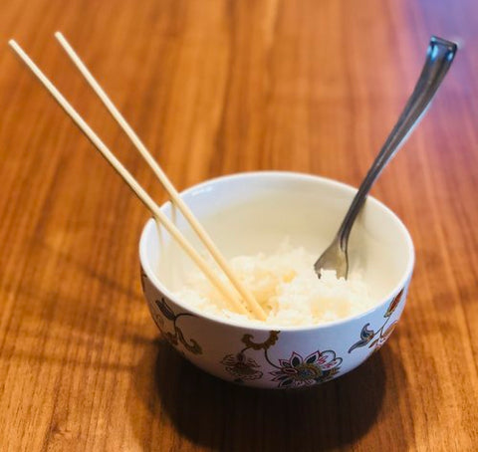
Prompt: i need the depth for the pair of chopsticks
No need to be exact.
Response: Along the camera's viewing axis, the pair of chopsticks is 54 centimeters out.

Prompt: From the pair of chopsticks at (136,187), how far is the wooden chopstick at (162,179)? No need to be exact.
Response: Taking depth into account, the pair of chopsticks at (136,187) and the wooden chopstick at (162,179) are 2 centimeters apart.

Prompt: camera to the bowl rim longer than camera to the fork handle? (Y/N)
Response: N

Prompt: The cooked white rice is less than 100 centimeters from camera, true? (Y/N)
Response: Y

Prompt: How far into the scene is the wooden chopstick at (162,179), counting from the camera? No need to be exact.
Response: The distance between the camera and the wooden chopstick at (162,179) comes out to 56 centimeters.

